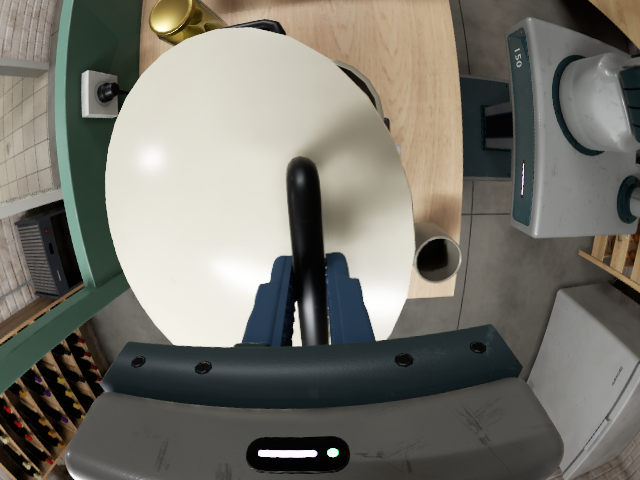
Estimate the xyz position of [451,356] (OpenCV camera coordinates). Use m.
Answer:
(0.033, 0.029, 0.065)

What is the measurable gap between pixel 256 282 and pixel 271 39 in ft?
0.554

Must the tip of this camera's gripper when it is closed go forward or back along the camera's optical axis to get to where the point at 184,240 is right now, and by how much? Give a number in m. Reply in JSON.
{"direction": "forward", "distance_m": 0.055}

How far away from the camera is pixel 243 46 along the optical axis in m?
0.170

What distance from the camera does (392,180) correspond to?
166 mm

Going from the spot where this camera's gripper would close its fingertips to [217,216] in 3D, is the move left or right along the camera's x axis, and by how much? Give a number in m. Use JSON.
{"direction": "left", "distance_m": 0.067}

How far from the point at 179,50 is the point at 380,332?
271 mm

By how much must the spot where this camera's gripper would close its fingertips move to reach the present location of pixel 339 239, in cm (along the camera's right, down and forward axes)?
(1.7, -1.7, 1.7)

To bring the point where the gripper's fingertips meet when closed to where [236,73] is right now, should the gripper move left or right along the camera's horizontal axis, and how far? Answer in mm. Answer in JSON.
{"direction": "left", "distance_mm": 51}

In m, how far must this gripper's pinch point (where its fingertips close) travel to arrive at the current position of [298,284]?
0.021

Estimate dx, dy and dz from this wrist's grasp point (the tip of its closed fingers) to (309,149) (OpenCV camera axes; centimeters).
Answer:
(-0.1, -7.0, 0.7)

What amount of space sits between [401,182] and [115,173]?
275 mm

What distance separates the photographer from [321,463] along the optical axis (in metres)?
0.042

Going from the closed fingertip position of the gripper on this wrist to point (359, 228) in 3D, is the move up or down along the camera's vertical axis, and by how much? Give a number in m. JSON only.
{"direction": "up", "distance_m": 0.023}

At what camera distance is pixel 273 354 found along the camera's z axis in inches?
2.83

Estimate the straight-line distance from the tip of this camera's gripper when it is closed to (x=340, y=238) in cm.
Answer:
3.0

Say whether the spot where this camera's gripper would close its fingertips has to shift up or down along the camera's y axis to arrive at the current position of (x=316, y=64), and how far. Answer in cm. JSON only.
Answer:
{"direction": "up", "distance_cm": 12.4}

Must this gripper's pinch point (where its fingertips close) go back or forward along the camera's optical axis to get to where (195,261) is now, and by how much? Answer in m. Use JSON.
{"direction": "forward", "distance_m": 0.058}

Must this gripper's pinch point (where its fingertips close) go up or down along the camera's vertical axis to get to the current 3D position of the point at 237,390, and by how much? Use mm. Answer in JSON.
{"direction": "down", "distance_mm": 18}

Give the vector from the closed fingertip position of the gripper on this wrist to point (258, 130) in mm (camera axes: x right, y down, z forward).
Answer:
(-33, -85, 11)
